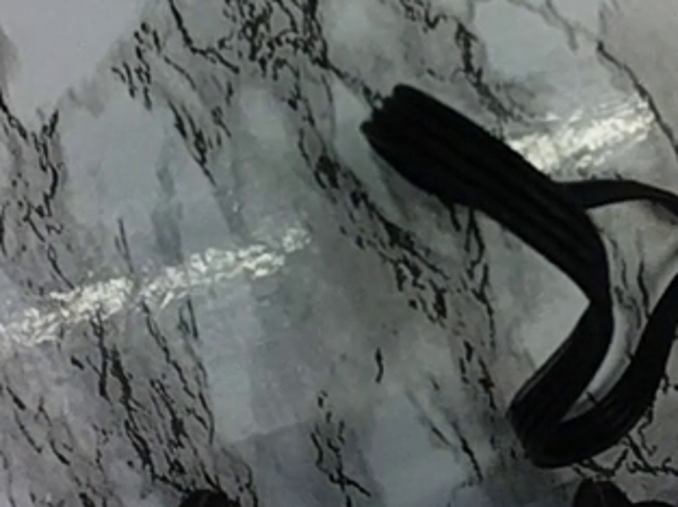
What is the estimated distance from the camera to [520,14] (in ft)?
0.350

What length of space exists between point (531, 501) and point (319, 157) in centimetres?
6.4

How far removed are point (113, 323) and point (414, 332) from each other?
46 mm

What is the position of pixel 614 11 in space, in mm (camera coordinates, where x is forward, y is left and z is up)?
(106, -43, 37)

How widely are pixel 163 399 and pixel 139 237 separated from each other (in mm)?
25

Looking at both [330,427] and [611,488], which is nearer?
[611,488]

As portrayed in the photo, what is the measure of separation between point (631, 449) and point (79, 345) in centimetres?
8.9

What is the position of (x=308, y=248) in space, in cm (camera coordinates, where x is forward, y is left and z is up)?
(11.1, 0.4, 0.1)

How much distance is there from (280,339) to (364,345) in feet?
0.041

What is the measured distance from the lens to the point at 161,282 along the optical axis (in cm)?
11.2

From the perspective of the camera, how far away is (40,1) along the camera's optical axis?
0.357 feet

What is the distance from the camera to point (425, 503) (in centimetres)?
11.3

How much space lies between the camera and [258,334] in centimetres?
11.2

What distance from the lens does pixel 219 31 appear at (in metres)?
0.108

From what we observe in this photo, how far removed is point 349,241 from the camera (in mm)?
110

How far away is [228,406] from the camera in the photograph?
0.370 ft

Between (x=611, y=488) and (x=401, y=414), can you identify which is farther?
(x=401, y=414)

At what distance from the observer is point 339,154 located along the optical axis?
0.109 m

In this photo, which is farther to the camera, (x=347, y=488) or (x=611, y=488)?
(x=347, y=488)

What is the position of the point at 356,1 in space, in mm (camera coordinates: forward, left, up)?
(107, -2, 38)

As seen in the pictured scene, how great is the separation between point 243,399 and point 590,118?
0.068m
